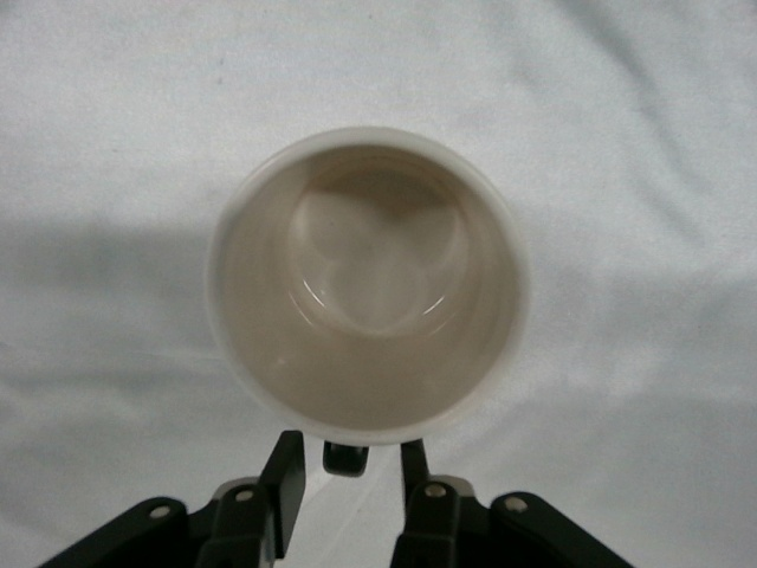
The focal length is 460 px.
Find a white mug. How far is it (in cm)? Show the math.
Location: (369, 272)
Endpoints: (292, 146), (445, 424)
Apparent span = √((445 - 292)² + (424 - 146)²) = 317 px
Real span ≈ 13.1 cm
Depth = focal length · real span / apparent span = 460 · 13.1 / 317 = 19.0 cm
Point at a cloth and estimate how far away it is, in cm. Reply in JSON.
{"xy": [608, 113], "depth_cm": 20.8}
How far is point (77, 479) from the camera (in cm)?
23.8
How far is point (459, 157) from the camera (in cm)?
20.8
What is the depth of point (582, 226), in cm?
21.6
